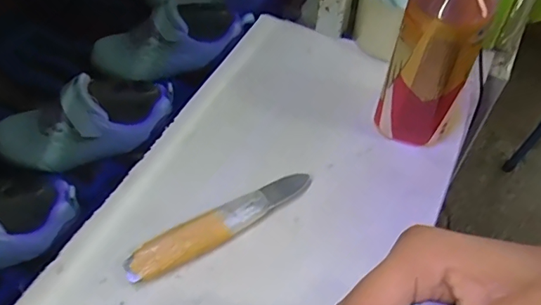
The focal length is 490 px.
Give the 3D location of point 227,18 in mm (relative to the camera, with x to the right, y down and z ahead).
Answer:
(-53, -166, 607)

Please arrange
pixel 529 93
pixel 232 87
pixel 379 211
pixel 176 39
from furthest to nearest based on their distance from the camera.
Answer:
pixel 529 93
pixel 176 39
pixel 232 87
pixel 379 211

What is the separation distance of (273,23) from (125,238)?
306mm

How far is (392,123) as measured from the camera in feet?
1.501

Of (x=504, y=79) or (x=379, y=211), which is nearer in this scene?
(x=379, y=211)

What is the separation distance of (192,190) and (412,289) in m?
0.272

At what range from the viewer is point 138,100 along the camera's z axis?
50.5 cm

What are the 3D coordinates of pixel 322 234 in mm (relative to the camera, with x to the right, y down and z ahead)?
(44, 69, 416)

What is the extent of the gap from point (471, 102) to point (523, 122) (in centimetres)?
172.6

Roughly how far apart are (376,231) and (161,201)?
0.617 feet

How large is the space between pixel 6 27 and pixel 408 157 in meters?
0.594

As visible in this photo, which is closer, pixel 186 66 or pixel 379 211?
pixel 379 211

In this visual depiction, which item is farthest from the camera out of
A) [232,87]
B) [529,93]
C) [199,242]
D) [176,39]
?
[529,93]

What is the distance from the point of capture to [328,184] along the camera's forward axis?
44.4 cm

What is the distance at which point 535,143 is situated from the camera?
157.3 centimetres

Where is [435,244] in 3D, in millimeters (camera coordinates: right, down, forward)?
(73, 40, 216)

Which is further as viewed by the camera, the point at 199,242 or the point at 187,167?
the point at 187,167

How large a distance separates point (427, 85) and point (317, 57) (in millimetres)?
161

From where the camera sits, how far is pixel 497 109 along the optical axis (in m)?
2.062

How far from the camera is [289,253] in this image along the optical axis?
15.86 inches

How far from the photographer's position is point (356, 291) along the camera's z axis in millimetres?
214

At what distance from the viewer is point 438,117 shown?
0.436 meters

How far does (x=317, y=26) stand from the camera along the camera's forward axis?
0.570 meters
